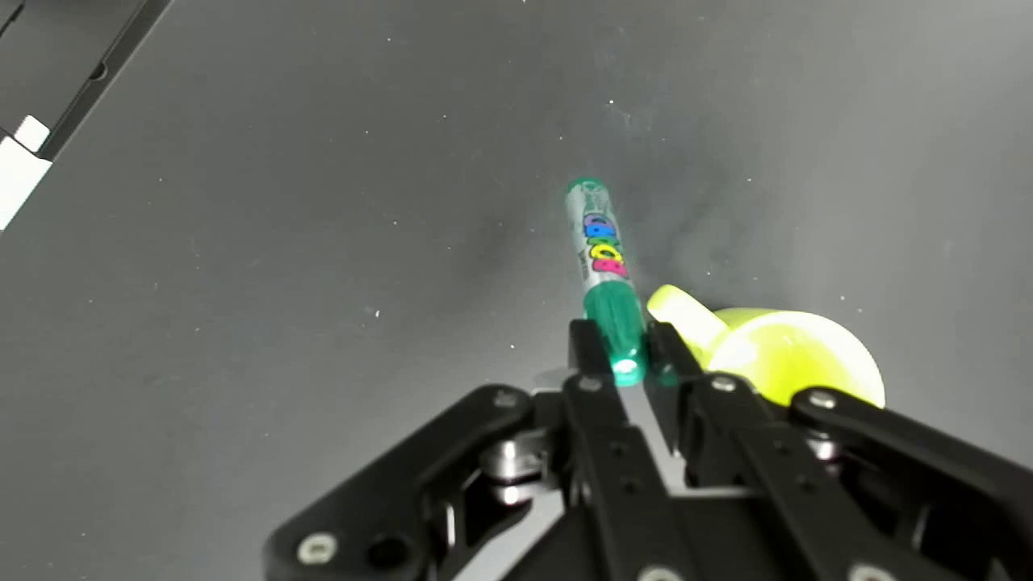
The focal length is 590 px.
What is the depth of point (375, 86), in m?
0.41
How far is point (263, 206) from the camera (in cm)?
41.5
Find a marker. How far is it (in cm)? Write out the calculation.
Location: (611, 299)
Endpoints: (584, 288), (629, 275)
Size in the image = √((629 − 584)² + (288 − 275)²) = 47 px
Physical size ≈ 1.5 cm
Depth = focal length × physical size / size in the image = 590 × 1.5 / 47 = 18.8 cm
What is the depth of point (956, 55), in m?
0.37
